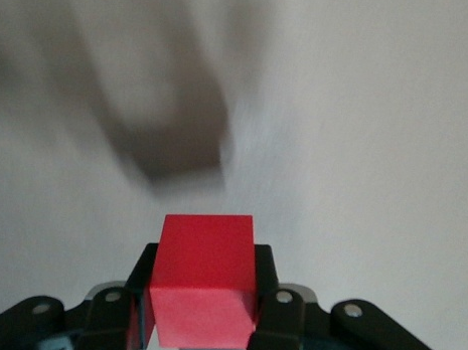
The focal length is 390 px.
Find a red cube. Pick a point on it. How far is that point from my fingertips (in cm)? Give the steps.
Where the fingertips would meet: pixel (208, 283), depth ~ 16.4 cm
Red cube: pixel (203, 278), depth ~ 12.4 cm
Ahead = object depth - fingertip depth = 12.4 - 16.4 = -4.0 cm
Right of the fingertips ~ 0.1 cm
Down from the fingertips ~ -1.7 cm
Total distance = sqrt(ahead**2 + right**2 + down**2) = sqrt((-4.0)**2 + 0.1**2 + (-1.7)**2) = 4.3 cm
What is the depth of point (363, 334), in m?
0.099
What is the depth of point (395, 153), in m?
0.202
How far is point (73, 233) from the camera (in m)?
0.200
